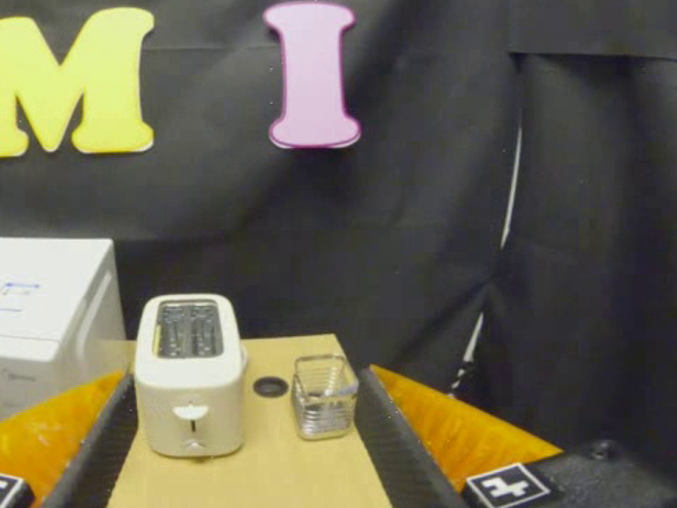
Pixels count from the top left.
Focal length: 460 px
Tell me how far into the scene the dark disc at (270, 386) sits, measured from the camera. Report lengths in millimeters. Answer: The depth is 640 millimeters.
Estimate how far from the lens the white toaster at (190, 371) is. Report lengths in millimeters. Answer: Looks like 435 millimeters.
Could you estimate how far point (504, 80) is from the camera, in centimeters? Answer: Somewhere near 80.1 centimeters.
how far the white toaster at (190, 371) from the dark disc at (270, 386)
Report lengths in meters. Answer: Roughly 0.229 meters in a straight line.
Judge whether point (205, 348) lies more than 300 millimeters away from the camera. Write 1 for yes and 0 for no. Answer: 1
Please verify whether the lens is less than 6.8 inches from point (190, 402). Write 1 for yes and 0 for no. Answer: 0
